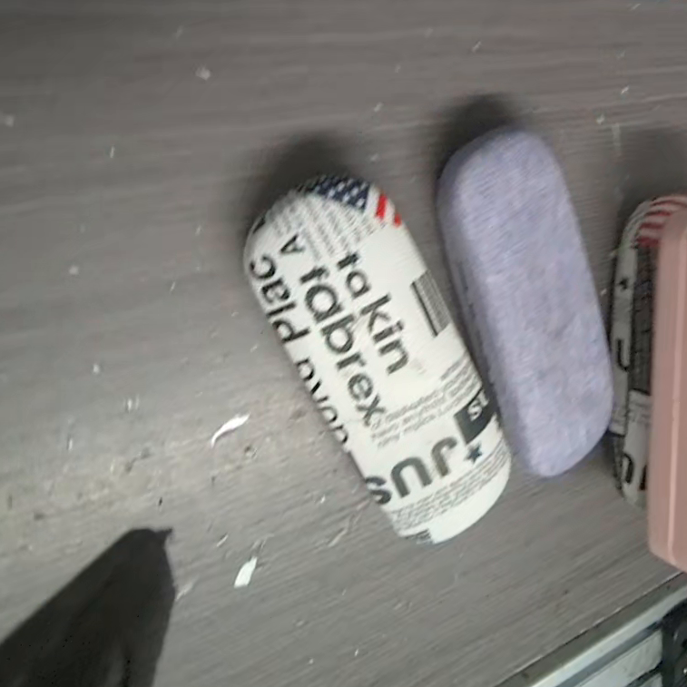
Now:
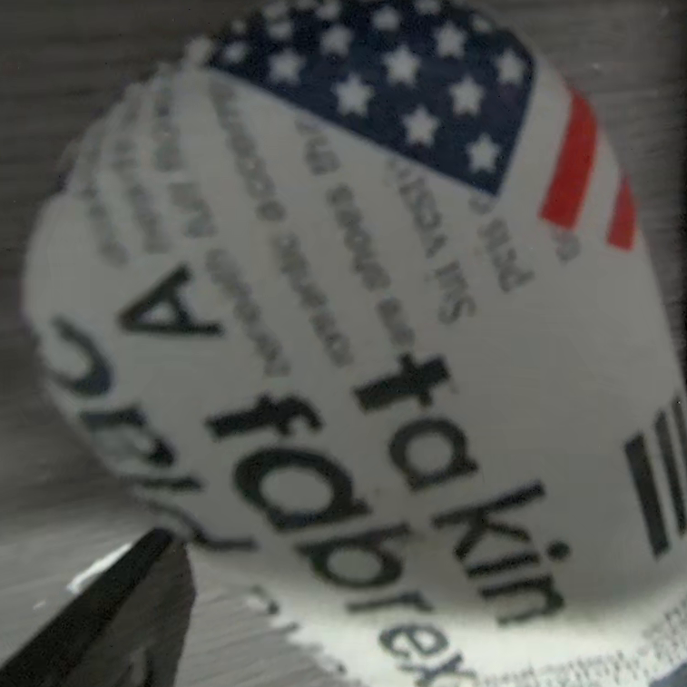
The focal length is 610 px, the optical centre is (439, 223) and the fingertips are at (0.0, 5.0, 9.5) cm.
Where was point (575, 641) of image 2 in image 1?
[417, 381]
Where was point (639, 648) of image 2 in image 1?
[441, 388]
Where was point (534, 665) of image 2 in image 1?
[406, 403]
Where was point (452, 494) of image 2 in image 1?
[364, 299]
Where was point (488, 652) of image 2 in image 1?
[387, 393]
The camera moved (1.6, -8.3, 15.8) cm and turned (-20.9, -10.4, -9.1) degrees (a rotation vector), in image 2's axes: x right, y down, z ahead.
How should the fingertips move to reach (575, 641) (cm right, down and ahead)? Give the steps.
Match in image 1: (417, 381)
Lens distortion: small
Corrected for the turn = (417, 381) rotated by (20.9, 10.4, 9.1) degrees = (522, 159)
Disparity in y = 159 - 641 = -482 px
Pixels from centre = 159 - 223 = -64 px
Depth = (focal length * move down - pixels from centre * move ahead) / disparity = (610 * (-8.3) - (-64) * 15.8) / (-482) = (-5063 - (-1011.2)) / (-482) = -4051.8 / (-482) = 8.4 cm
Right of the camera ~ 1.9 cm
Down from the camera ~ 5.4 cm
Offset = (right, down, depth) - fingertips = (1.9, 5.4, 8.4) - (0.0, 5.0, 9.5) = (1.9, 0.4, -1.1) cm
Between the fingers? yes
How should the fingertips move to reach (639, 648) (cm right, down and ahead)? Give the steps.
Match in image 1: (441, 388)
Lens distortion: small
Corrected for the turn = (441, 388) rotated by (20.9, 10.4, 9.1) degrees = (544, 170)
Disparity in y = 170 - 648 = -478 px
Pixels from centre = 170 - 223 = -53 px
Depth = (focal length * move down - pixels from centre * move ahead) / disparity = (610 * (-8.3) - (-53) * 15.8) / (-478) = (-5063 - (-837.4)) / (-478) = -4225.6 / (-478) = 8.8 cm
Right of the camera ~ 2.9 cm
Down from the camera ~ 5.8 cm
Offset = (right, down, depth) - fingertips = (2.9, 5.8, 8.8) - (0.0, 5.0, 9.5) = (2.9, 0.8, -0.7) cm
Between the fingers? maybe
